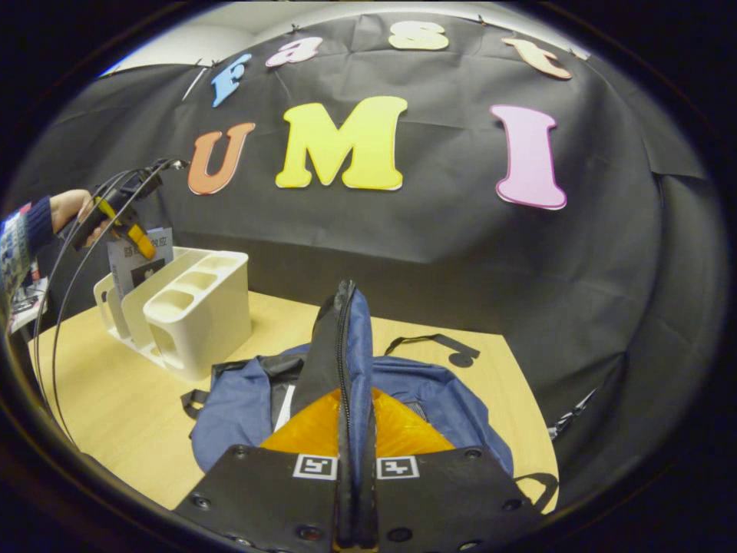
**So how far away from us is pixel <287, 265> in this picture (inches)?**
26.6

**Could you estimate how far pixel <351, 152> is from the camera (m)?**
0.561

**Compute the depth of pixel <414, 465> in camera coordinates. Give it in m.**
0.058

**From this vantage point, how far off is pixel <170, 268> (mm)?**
395

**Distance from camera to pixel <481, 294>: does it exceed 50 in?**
No.

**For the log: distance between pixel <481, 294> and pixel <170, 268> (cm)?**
69.2

